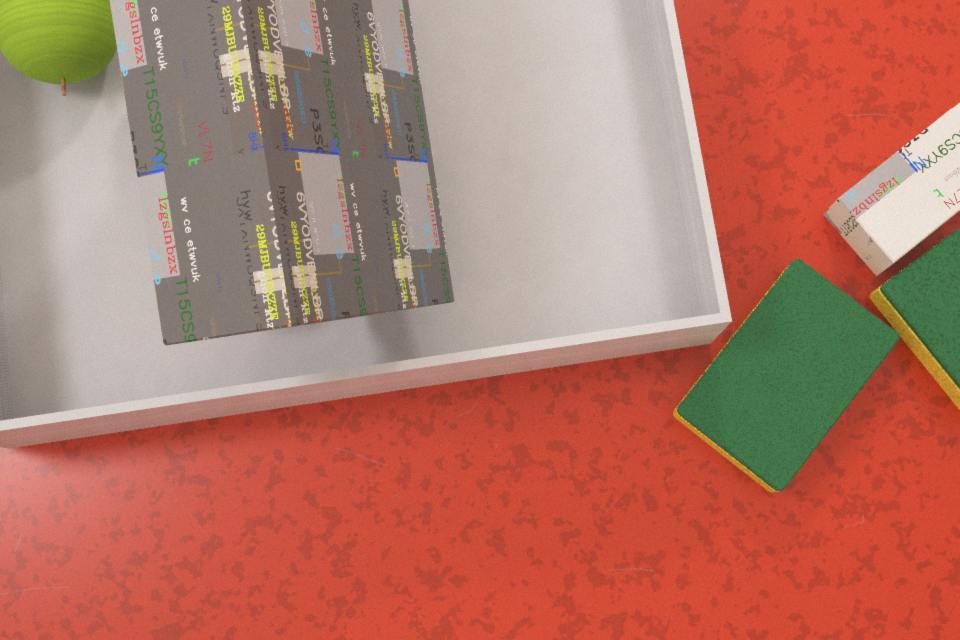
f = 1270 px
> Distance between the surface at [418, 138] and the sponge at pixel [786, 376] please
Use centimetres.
23.4
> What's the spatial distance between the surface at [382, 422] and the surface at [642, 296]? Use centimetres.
16.3
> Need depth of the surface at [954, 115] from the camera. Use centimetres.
69.5
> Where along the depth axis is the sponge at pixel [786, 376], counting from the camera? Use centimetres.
68.5
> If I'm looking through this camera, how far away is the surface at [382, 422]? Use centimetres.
71.3
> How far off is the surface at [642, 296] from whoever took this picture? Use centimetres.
71.7
